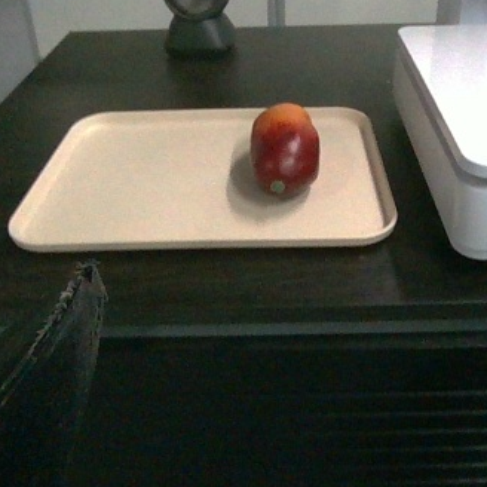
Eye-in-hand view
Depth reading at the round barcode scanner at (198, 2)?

0.79m

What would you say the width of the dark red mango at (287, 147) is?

0.06m

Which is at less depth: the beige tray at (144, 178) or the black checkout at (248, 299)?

the black checkout

